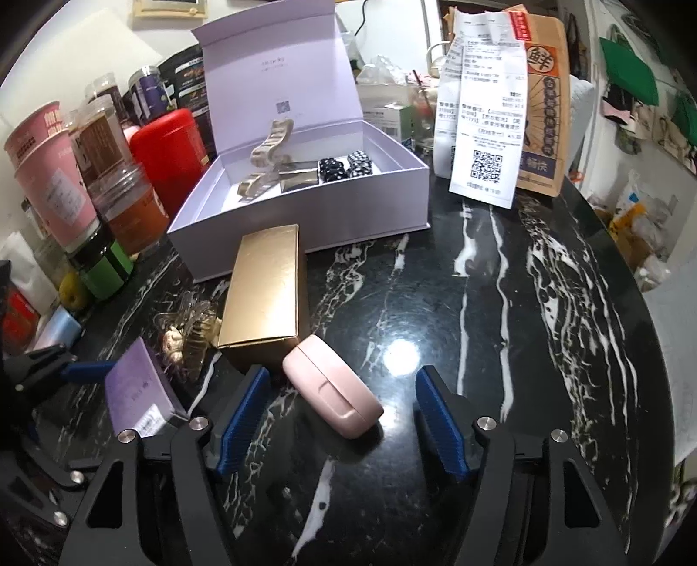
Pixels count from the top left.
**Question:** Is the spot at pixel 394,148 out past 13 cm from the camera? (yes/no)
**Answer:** yes

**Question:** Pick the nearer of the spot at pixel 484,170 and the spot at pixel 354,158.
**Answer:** the spot at pixel 484,170

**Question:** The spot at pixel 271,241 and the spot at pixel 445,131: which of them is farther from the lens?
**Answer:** the spot at pixel 445,131

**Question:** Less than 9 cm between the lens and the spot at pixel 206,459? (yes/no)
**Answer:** yes

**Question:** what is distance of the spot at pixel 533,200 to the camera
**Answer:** approximately 24.7 cm

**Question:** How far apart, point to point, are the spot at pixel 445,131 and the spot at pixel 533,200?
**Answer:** approximately 13.3 cm

